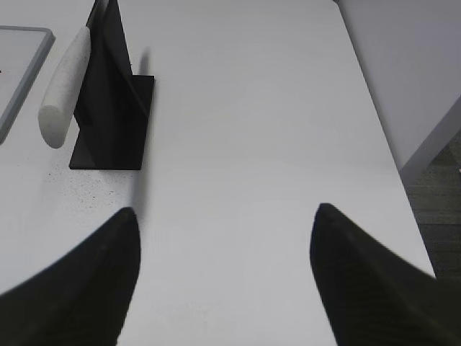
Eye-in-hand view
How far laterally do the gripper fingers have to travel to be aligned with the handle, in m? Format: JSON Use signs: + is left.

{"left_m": 0.12}

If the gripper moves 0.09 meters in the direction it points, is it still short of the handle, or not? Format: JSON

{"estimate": true}

